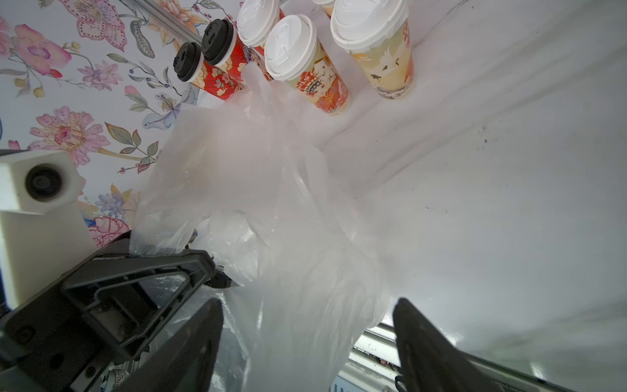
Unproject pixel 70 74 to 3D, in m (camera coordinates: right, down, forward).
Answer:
(-0.651, -0.291, 0.602)

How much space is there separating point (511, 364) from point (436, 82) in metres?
0.363

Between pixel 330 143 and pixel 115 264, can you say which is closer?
pixel 115 264

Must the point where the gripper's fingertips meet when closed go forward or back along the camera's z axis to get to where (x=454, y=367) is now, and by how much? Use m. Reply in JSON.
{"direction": "back", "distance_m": 0.035}

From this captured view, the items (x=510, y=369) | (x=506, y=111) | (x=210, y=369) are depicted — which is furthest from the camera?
(x=506, y=111)

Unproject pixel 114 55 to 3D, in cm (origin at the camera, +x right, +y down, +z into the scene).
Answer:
(-59.6, -38.3, 67.9)

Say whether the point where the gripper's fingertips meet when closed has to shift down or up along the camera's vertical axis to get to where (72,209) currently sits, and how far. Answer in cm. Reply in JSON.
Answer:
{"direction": "up", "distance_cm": 3.7}

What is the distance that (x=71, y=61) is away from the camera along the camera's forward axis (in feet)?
1.978

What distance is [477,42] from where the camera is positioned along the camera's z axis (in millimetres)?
326

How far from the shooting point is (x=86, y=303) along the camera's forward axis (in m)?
0.124

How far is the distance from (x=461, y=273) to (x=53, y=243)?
1.319 feet

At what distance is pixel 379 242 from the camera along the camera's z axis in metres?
0.359

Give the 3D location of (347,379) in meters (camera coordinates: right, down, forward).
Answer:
(0.066, 0.286, 0.351)

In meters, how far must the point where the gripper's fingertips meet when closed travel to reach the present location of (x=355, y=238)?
0.302

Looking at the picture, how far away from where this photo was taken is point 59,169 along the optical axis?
13.3cm

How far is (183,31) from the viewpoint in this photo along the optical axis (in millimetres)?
821

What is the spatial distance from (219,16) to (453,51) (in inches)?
30.19

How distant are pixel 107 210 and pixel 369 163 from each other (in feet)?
2.575

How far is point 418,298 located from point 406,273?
33mm

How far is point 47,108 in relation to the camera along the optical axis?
0.570 metres

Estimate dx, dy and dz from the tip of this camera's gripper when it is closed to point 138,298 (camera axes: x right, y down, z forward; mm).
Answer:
(-110, 17, 48)

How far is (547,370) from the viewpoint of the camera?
0.779 ft

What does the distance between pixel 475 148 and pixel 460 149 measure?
0.69 inches

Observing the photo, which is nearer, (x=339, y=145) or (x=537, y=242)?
(x=537, y=242)

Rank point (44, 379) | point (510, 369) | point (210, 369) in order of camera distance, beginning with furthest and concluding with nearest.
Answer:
1. point (510, 369)
2. point (44, 379)
3. point (210, 369)

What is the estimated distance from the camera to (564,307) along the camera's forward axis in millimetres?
238

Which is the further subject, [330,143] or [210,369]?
[330,143]
